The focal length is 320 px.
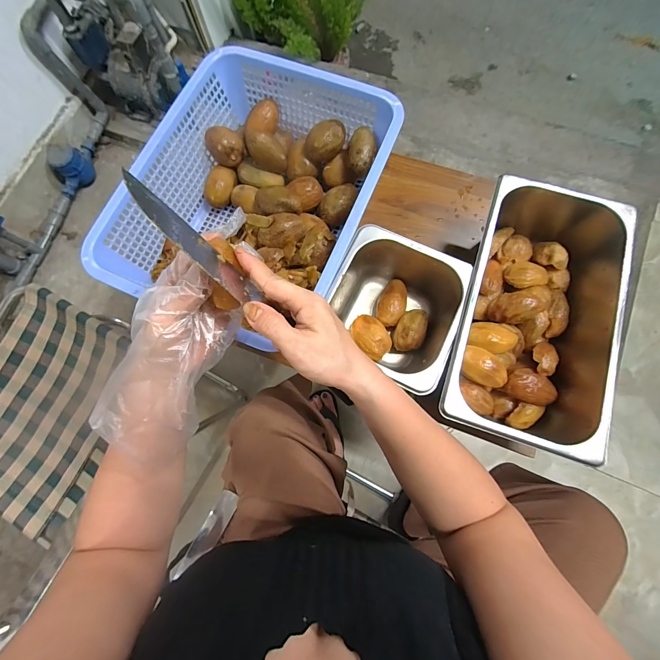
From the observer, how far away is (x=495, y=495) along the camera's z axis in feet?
0.934

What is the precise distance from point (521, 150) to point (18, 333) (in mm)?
1559

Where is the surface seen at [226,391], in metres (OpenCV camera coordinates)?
(-0.304, 0.181, 0.926)

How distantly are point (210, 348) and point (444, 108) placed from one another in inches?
50.33

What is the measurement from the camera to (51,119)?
3.314ft

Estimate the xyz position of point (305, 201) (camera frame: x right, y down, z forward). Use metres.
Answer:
(-0.038, -0.195, 0.477)

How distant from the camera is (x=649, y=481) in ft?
2.709

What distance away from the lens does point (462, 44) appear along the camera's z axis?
1.562m

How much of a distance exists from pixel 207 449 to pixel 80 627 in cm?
71.6

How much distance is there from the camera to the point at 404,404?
26.8 cm

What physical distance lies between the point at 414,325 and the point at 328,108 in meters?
0.349

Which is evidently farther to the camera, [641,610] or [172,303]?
[641,610]

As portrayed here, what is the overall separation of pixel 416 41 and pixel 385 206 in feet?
5.434

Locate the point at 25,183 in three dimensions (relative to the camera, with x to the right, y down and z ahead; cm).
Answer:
(-97.5, -46.8, 101.1)

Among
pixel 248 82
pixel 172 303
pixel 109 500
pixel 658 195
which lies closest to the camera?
pixel 172 303

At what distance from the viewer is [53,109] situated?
1.003 m

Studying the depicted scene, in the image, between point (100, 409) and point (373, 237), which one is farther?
point (373, 237)

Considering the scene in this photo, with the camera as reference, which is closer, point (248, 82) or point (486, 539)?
point (486, 539)

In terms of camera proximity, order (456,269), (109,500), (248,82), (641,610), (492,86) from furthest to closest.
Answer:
(492,86) > (641,610) > (248,82) > (456,269) > (109,500)

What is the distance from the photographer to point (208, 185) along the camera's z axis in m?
0.484

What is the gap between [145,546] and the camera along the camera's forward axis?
0.299 metres

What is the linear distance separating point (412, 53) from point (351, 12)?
0.567 metres

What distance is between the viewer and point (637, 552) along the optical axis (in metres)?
0.795
